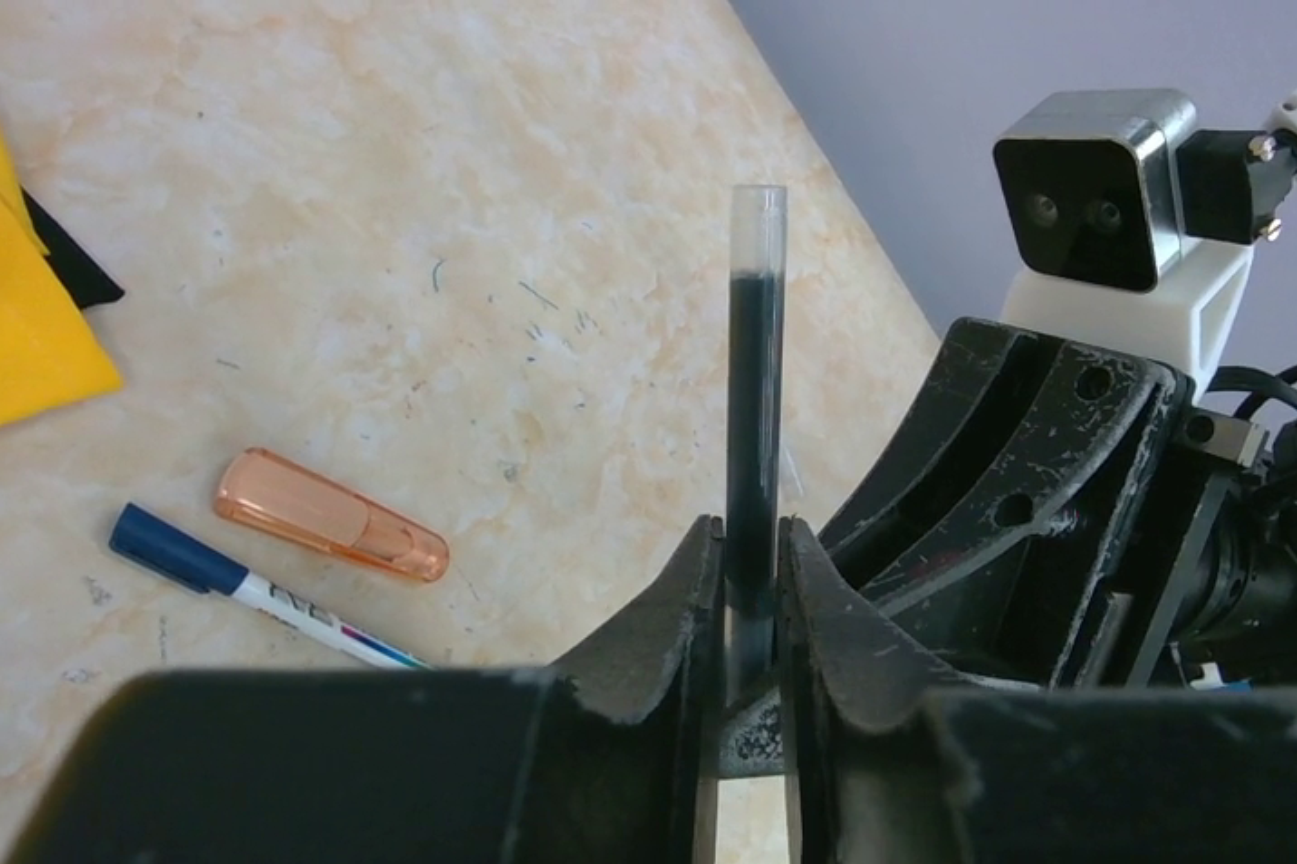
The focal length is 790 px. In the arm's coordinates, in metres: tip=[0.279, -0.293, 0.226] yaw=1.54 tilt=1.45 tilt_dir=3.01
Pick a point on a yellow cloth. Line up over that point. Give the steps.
Yellow cloth: pixel (42, 366)
Spot straight below the gripper: (751, 536)
Error right in the picture ~ -0.130 m
Error up in the picture ~ 0.077 m
Picture right, in the arm's axes = (cos(yaw), sin(yaw)) = (cos(1.54), sin(1.54)) = (0.031, 1.000)
Picture up, in the arm's axes = (-sin(yaw), cos(yaw)) = (-1.000, 0.031)
Move = error right * picture right + error up * picture up = -0.130 * (0.031, 1.000) + 0.077 * (-1.000, 0.031) = (-0.081, -0.128) m
Goal = tip + move = (0.279, -0.293) + (-0.081, -0.128) = (0.198, -0.421) m
Distance to move = sqrt((-0.081)**2 + (-0.128)**2) = 0.151 m
Lined up to begin with (within 0.02 m)? 0.151 >= 0.02, so no
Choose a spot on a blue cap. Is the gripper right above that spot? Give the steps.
Blue cap: pixel (149, 542)
Spot straight below the gripper: (751, 536)
Error right in the picture ~ -0.087 m
Error up in the picture ~ 0.037 m
Picture right, in the arm's axes = (cos(yaw), sin(yaw)) = (cos(1.54), sin(1.54)) = (0.031, 1.000)
Picture up, in the arm's axes = (-sin(yaw), cos(yaw)) = (-1.000, 0.031)
Move = error right * picture right + error up * picture up = -0.087 * (0.031, 1.000) + 0.037 * (-1.000, 0.031) = (-0.040, -0.086) m
Goal = tip + move = (0.279, -0.293) + (-0.040, -0.086) = (0.239, -0.379) m
Distance to move = sqrt((-0.040)**2 + (-0.086)**2) = 0.095 m
Lined up (within 0.02 m)? 0.095 >= 0.02, so no
